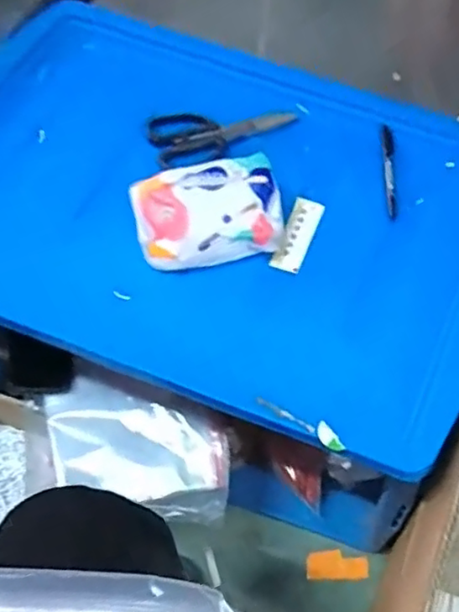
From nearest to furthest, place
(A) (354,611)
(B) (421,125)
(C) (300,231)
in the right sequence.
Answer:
(C) (300,231)
(B) (421,125)
(A) (354,611)

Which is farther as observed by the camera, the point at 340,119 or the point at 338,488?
the point at 338,488

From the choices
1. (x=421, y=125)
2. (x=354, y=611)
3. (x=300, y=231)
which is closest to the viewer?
(x=300, y=231)

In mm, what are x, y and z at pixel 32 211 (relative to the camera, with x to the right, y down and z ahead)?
(-212, -95, 759)

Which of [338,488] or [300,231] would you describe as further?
[338,488]

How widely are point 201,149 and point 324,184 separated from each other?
0.481 ft

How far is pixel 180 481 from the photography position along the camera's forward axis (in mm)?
750

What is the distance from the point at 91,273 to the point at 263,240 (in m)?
0.243

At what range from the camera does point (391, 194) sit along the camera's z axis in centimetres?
68.0

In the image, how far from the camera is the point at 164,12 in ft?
4.126

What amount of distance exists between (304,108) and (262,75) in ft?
0.246

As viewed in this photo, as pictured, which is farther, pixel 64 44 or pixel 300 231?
pixel 64 44

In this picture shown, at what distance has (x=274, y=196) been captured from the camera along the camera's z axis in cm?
62.8

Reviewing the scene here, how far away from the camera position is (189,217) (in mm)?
604

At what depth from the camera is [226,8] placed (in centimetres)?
132.6

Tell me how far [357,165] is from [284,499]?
0.476m

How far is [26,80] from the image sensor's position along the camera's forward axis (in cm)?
79.1

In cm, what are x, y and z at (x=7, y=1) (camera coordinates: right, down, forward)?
(-30.7, -42.5, 104.6)

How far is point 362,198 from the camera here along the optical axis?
68.6 cm

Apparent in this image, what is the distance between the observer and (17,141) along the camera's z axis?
76.2cm

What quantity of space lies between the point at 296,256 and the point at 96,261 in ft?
0.839

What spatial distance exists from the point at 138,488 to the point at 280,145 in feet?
1.460

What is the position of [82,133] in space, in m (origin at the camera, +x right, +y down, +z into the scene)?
(-0.156, -0.183, 0.769)
